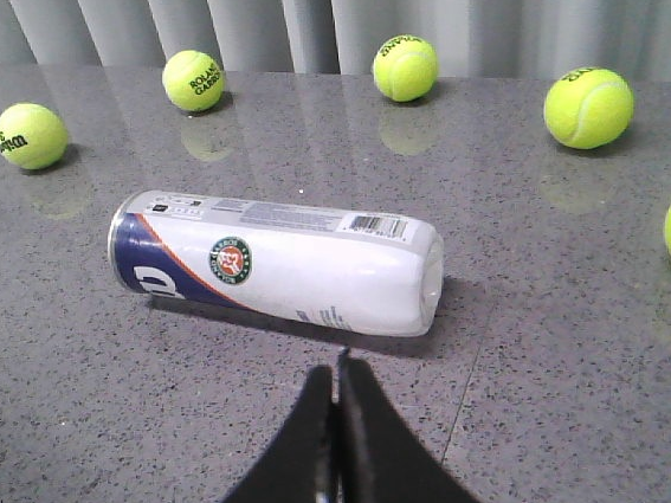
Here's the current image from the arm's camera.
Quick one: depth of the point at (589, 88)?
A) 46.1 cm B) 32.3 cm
A)
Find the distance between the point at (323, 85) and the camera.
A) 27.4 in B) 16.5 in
A)
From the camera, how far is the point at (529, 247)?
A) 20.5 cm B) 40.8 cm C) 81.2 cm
B)
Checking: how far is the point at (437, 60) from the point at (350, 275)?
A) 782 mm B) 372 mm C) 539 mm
B)
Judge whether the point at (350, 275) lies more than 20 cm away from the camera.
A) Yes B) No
A)
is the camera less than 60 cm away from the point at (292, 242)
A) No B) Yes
B)
